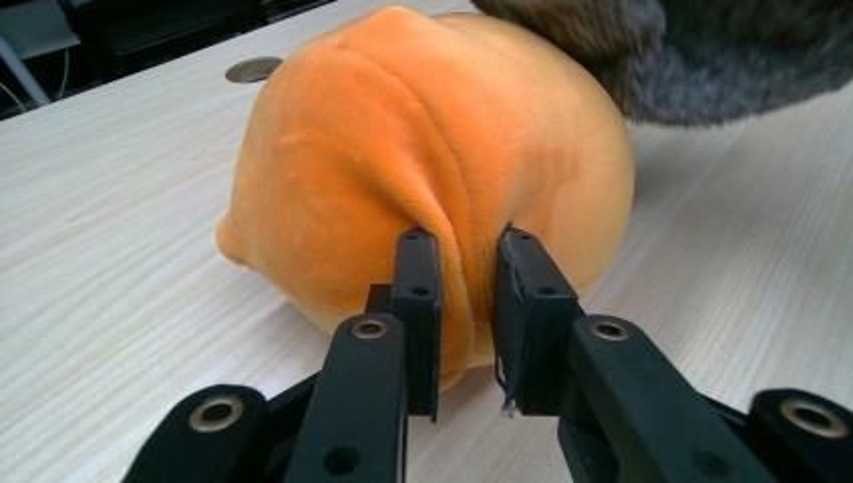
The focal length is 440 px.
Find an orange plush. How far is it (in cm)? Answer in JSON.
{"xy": [433, 125], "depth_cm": 11.5}
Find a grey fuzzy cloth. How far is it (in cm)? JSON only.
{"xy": [697, 63], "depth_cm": 16.0}
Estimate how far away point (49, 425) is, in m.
0.15
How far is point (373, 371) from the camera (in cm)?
6.1
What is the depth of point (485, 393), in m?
0.15
